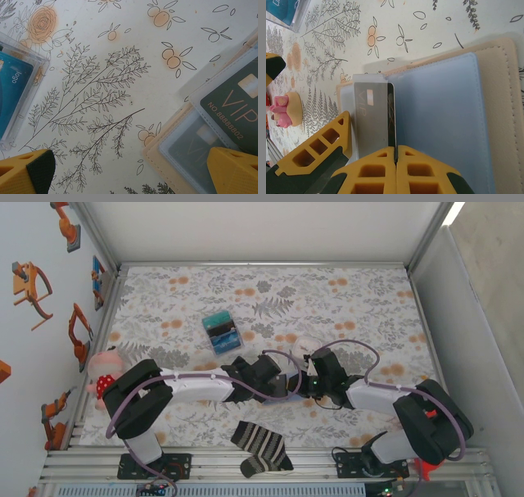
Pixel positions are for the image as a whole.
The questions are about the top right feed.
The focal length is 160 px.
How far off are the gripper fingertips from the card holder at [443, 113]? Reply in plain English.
The gap between the jaw tips and the card holder at [443, 113] is about 3.7 cm.
